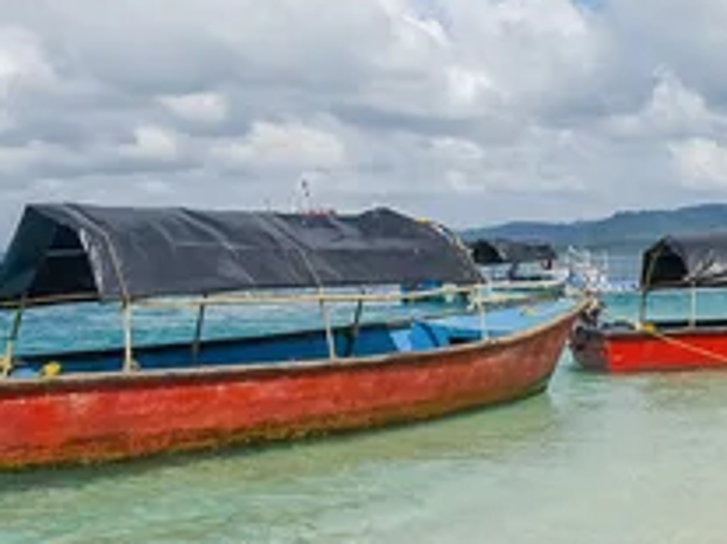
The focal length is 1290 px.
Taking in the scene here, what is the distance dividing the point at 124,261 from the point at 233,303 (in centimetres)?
150

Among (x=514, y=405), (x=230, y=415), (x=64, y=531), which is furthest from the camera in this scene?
(x=514, y=405)

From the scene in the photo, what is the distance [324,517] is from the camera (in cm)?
1425

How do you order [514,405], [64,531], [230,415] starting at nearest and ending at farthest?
[64,531], [230,415], [514,405]

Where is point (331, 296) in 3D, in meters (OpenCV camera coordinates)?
(-0.40, 0.34, 18.90)

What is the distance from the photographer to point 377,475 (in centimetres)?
1663

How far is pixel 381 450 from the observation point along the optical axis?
60.6 ft

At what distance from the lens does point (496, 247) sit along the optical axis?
44.2 m

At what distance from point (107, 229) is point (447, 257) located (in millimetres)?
5765

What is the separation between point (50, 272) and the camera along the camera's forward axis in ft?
63.9

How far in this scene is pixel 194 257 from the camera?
1795 cm

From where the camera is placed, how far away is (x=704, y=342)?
2691 centimetres

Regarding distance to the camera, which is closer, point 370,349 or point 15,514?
point 15,514

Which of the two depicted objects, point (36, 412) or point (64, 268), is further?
point (64, 268)

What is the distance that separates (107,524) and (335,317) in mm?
13303

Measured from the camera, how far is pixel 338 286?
19076 millimetres

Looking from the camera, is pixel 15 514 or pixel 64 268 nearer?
pixel 15 514

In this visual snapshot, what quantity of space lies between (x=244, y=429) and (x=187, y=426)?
85cm

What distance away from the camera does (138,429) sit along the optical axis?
56.5ft

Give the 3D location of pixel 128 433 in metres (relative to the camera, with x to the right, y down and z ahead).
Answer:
(-2.84, 1.98, 17.16)

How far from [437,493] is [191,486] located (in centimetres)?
308

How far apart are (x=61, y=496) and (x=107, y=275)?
2.74 m

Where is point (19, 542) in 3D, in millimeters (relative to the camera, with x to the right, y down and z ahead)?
(-3297, 2628, 13865)
